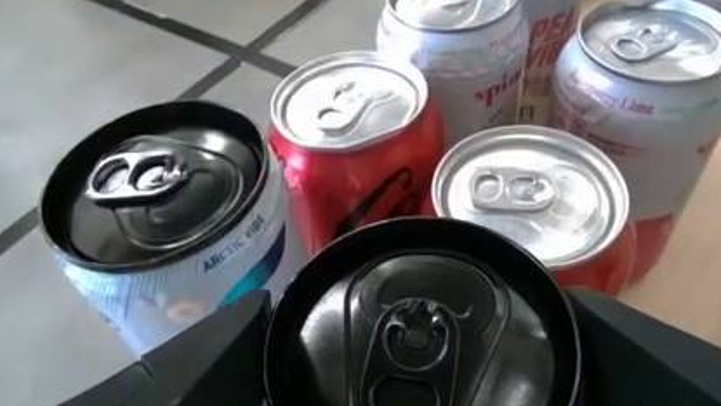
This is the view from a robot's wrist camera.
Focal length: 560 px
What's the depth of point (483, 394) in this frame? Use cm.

8.7 cm

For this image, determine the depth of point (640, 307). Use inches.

10.3 in

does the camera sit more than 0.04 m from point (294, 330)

Yes

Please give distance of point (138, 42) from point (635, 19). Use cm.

237.0 cm

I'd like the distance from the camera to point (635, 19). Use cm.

21.0 cm

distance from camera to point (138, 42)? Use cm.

228.3 cm

